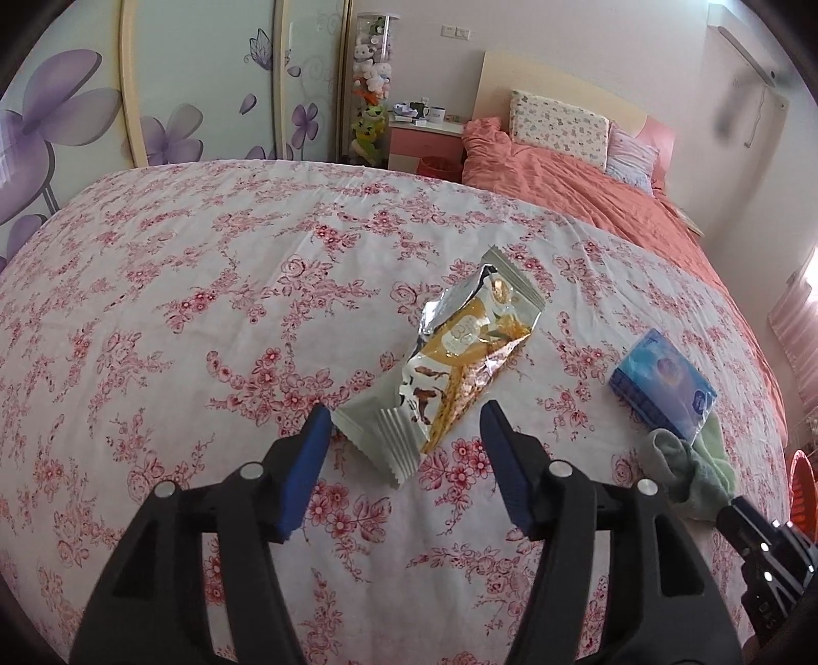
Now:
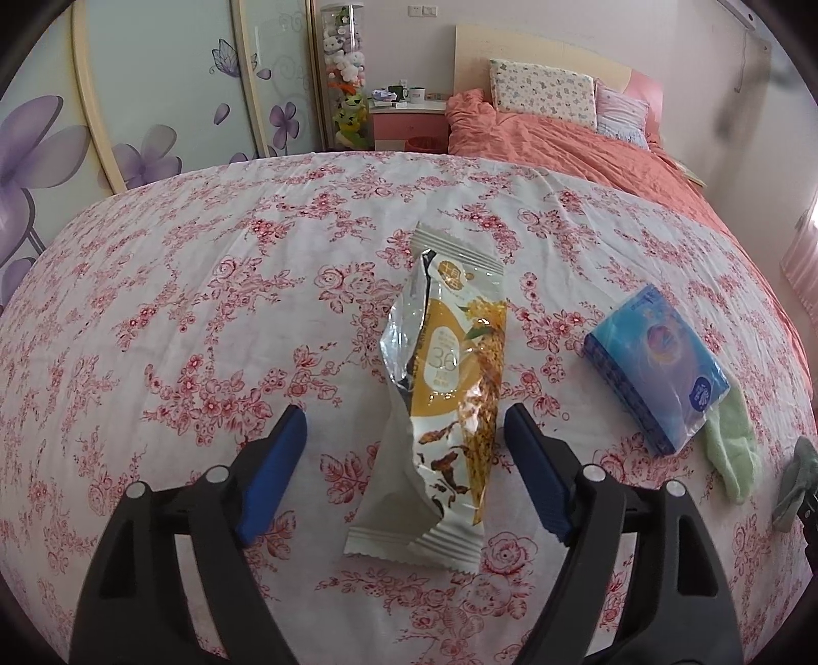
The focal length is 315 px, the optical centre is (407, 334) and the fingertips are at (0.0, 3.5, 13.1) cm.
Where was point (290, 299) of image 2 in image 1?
[368, 308]
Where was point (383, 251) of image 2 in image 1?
[447, 277]
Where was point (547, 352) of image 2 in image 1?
[578, 378]
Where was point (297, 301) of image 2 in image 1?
[377, 310]
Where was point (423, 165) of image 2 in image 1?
[469, 199]
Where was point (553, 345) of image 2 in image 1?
[582, 372]
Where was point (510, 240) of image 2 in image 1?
[548, 281]
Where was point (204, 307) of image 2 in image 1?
[275, 302]
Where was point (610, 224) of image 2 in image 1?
[623, 275]
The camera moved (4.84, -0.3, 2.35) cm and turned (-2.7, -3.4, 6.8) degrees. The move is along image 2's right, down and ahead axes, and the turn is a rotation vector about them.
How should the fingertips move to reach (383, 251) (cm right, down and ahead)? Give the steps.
Same point in image 1: (447, 277)
Lens distortion: small
Without the rotation = (447, 277) rotated by (2.7, 3.4, -6.8) degrees = (459, 255)
Parallax in x = 459 - 383 = 76 px
Pixels from centre = 459 - 407 = 52 px
Depth = (focal length * move right - pixels from centre * move ahead) / parallax = (315 * 4.84 - 52 * 2.35) / 76 = (1524.6 - 122.2) / 76 = 1402.4 / 76 = 18.5 cm
Right of the camera = (x - centre x) * depth / focal length = (383 - 407) * 18.5 / 315 = -1.4 cm
Down from the camera = (y - centre y) * depth / focal length = (251 - 334) * 18.5 / 315 = -4.9 cm
Offset = (right, down, depth) - fingertips = (-1.4, -4.9, 18.5) - (0.0, 3.5, 13.1) = (-1.4, -8.4, 5.4) cm
Would closing now pinch that exact spot? no
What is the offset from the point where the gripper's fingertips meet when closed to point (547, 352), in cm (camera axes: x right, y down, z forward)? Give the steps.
Same point in image 1: (578, 378)
Lens distortion: too large to triangulate
Depth by eye ~ 13.9 cm
Right of the camera ~ 6.7 cm
Down from the camera ~ 0.9 cm
Offset = (right, down, depth) - fingertips = (6.7, 0.9, 13.9) - (0.0, 3.5, 13.1) = (6.7, -2.6, 0.8) cm
Would closing now pinch that exact spot? no
